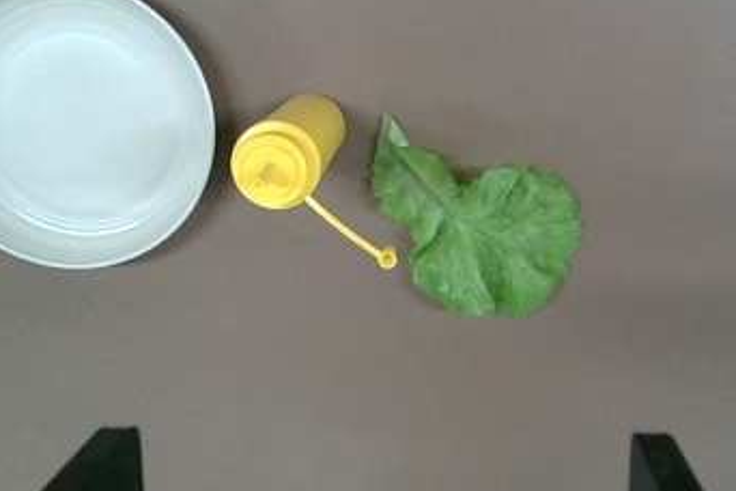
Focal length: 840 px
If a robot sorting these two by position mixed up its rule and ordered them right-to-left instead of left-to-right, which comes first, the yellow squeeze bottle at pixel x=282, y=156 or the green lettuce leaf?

The green lettuce leaf.

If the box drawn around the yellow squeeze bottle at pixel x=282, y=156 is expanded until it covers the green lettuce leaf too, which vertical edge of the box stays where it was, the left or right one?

Left.

